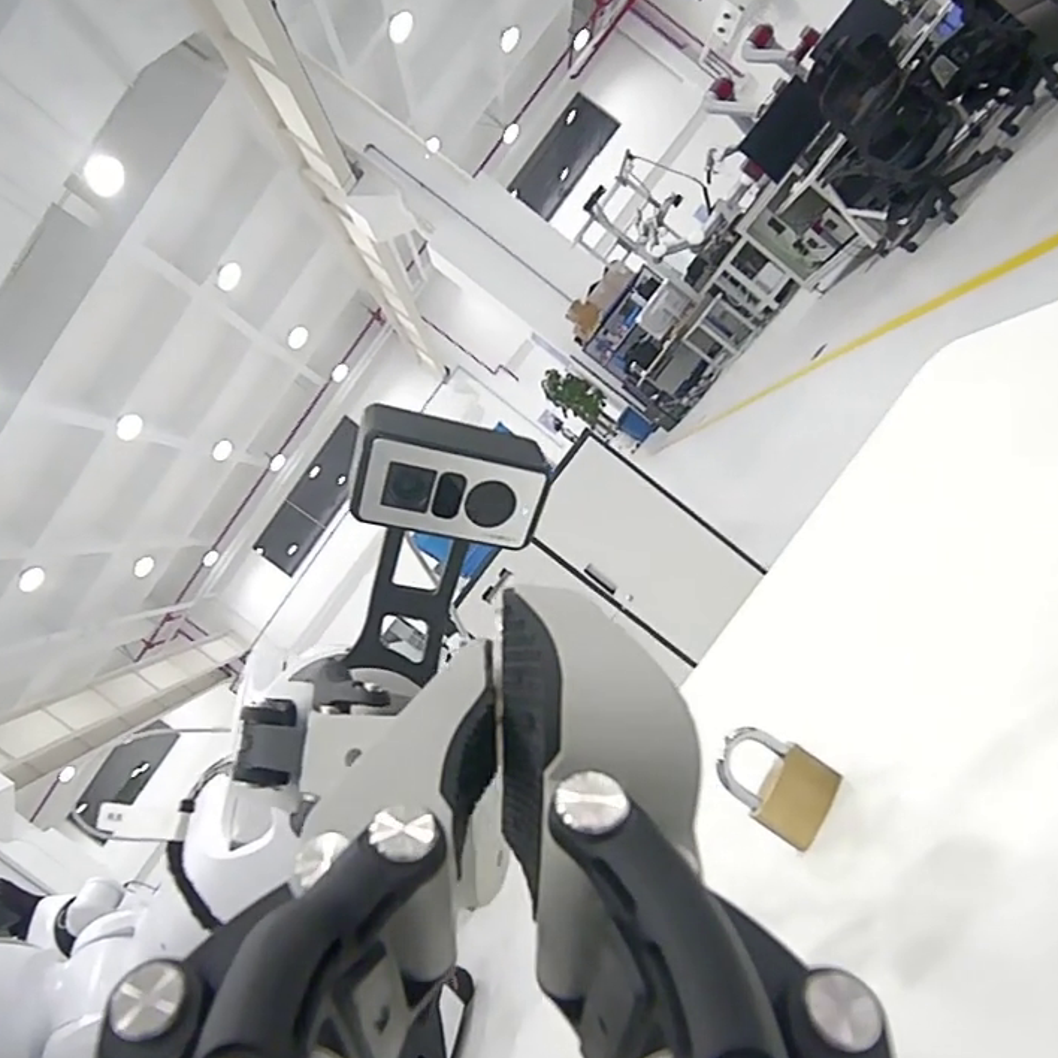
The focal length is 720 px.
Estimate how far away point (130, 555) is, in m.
5.826
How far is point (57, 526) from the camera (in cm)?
485.4
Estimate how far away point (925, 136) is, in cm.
371.2
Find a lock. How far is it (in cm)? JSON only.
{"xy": [786, 789], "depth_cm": 35.1}
